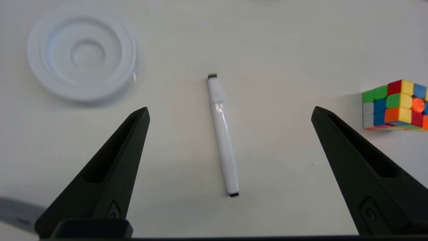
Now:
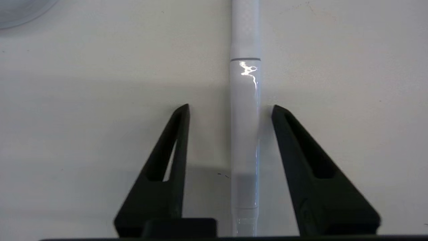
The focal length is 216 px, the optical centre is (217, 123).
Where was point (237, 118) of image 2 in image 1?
[220, 129]
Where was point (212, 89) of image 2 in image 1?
[206, 119]
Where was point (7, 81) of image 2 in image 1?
[108, 129]
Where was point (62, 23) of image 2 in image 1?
[133, 99]
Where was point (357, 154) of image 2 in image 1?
[276, 138]
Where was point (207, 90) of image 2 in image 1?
[204, 119]
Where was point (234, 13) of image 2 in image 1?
[211, 86]
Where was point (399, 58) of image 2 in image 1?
[282, 94]
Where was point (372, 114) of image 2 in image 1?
[278, 119]
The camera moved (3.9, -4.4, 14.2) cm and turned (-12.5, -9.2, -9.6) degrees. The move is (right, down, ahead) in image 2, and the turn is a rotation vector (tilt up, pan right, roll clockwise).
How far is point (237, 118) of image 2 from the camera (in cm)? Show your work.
Same point in image 1: (220, 129)
Lens distortion: small
Without the rotation = (220, 129) rotated by (12.5, 9.2, 9.6) degrees = (258, 85)
Shift in y = 85 - 118 = -33 px
Pixels from centre = 85 - 123 = -38 px
Depth = (focal length * move down - pixels from centre * move ahead) / shift = (216 * (-4.4) - (-38) * 14.2) / (-33) = (-950.4 - (-539.6)) / (-33) = -410.8 / (-33) = 12.4 cm
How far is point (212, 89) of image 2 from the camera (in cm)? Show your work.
Same point in image 1: (206, 119)
Lens distortion: small
Without the rotation = (206, 119) rotated by (12.5, 9.2, 9.6) degrees = (246, 72)
Shift in x = 246 - 212 = 34 px
Pixels from centre = 246 - 217 = 29 px
Depth = (focal length * move right - pixels from centre * move ahead) / shift = (216 * 3.9 - 29 * 14.2) / 34 = (842.4 - 411.8) / 34 = 430.6 / 34 = 12.7 cm
